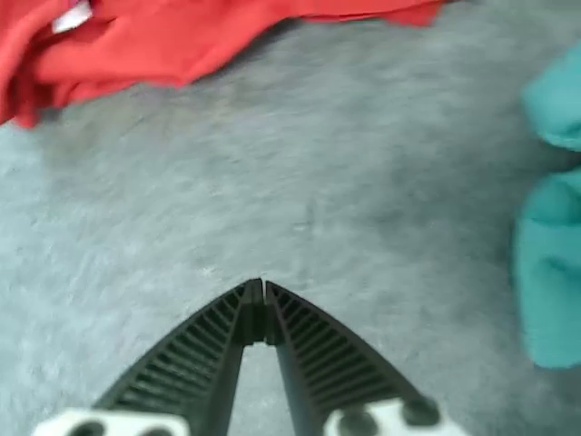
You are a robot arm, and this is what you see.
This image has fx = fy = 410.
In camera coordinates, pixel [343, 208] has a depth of 23.3 cm.
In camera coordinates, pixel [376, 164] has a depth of 22.9 cm.
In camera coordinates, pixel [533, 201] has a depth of 21.1 cm.
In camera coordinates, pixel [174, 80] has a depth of 22.8 cm.
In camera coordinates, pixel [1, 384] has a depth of 27.4 cm.
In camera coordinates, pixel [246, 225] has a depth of 24.4 cm.
